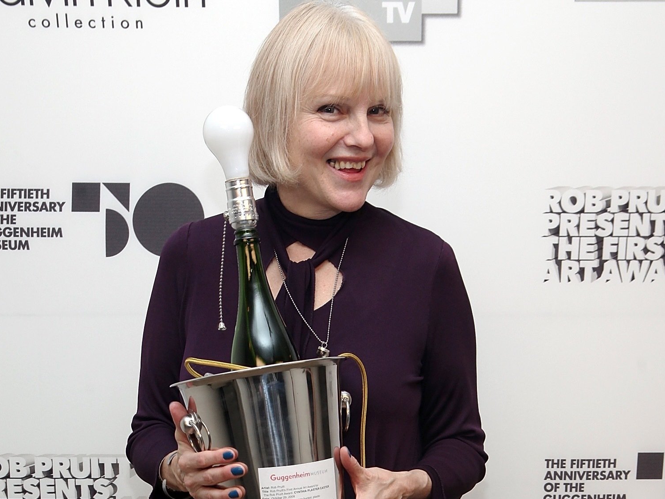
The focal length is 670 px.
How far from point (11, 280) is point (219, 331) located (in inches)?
30.8

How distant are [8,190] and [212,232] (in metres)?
0.72

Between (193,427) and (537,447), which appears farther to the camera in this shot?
(537,447)

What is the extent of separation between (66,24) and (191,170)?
39 centimetres

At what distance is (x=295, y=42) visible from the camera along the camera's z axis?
2.93 ft

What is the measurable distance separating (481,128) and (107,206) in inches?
32.7

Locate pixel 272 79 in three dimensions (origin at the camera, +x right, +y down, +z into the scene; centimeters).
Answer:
(-8, -23, 91)

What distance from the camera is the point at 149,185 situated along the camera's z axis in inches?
57.8

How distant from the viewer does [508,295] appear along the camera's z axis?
1468 mm

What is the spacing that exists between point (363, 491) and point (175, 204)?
88cm

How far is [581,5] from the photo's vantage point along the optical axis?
1391 mm

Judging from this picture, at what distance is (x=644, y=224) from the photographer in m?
1.45

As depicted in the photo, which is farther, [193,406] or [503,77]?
[503,77]

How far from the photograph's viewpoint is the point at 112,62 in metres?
1.43

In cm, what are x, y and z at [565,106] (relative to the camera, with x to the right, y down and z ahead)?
(50, -31, 142)

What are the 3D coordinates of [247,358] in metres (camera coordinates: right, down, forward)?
(-0.10, 0.13, 0.80)

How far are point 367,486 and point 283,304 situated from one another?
269 millimetres

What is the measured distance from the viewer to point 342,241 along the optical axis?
0.98 metres

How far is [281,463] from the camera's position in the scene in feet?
2.35

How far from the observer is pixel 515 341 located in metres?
1.48

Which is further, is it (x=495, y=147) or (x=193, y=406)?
(x=495, y=147)
